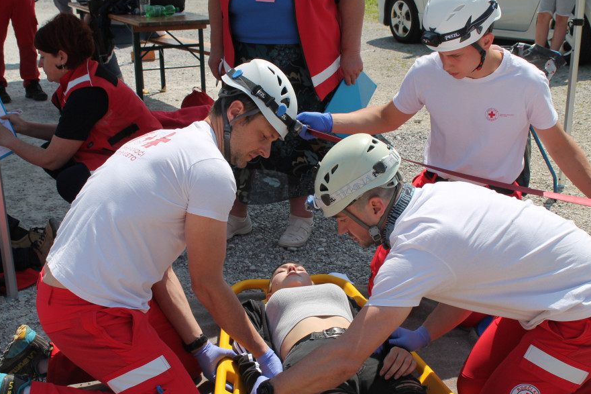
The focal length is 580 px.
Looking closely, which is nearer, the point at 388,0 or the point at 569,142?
the point at 569,142

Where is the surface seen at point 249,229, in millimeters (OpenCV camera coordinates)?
(-386, 274, 4858)

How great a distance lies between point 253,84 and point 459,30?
3.97 feet

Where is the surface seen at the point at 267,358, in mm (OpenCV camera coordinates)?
(-138, 789, 2835)

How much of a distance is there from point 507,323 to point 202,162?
1.68 metres

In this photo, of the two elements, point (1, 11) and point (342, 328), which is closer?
point (342, 328)

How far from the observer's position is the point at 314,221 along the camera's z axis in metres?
5.13

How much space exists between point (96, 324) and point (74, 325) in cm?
11

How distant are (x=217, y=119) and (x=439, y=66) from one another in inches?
62.9

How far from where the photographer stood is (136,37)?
7.07 meters

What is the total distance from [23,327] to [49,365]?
245mm

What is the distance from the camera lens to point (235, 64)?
439 centimetres

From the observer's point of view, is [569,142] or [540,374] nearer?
[540,374]

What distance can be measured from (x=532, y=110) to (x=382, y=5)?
8.35 metres

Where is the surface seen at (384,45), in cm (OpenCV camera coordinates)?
(171, -290, 1121)

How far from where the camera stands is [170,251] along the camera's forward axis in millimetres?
2513

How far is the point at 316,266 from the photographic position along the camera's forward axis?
175 inches

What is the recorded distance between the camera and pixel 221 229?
2392 mm

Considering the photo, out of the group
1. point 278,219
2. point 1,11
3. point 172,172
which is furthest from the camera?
point 1,11

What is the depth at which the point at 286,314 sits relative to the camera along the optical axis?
3.21 metres

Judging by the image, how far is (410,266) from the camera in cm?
210

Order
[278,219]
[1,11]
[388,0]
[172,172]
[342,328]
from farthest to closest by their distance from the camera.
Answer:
1. [388,0]
2. [1,11]
3. [278,219]
4. [342,328]
5. [172,172]

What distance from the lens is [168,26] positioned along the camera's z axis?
694 centimetres
